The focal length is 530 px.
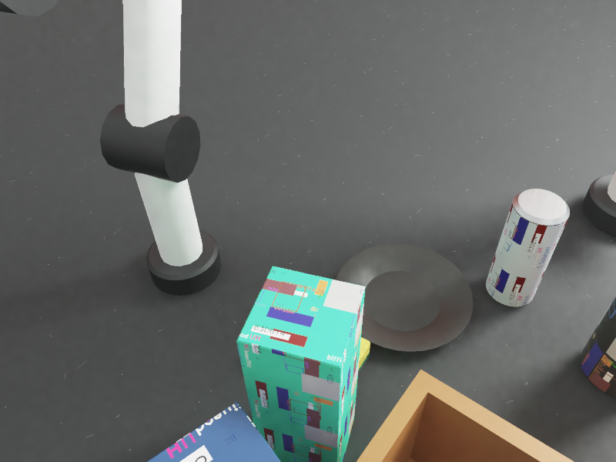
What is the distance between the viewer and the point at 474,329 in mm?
570

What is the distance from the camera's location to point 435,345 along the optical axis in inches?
21.14

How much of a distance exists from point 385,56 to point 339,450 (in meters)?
0.807

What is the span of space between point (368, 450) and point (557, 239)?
0.295 m

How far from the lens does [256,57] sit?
40.87 inches

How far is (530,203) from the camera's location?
0.513 meters

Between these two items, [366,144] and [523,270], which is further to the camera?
[366,144]

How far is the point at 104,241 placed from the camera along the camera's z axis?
26.72 inches

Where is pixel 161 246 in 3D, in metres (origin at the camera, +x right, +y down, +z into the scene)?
(-0.162, 0.017, 0.581)

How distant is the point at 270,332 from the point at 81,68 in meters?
0.884

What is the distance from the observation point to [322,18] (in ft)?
3.817

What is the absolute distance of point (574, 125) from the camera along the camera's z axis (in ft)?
2.767

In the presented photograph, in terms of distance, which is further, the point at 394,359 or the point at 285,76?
the point at 285,76

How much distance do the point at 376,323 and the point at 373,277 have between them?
6.6 cm

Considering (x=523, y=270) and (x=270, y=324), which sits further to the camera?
(x=523, y=270)

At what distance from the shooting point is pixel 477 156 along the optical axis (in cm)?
79.1

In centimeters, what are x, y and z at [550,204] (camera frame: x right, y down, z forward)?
(23.5, -2.6, 51.1)

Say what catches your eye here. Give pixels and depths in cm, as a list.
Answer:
- can (526, 246): 52.1 cm
- plate (409, 296): 59.8 cm
- box (303, 363): 32.8 cm
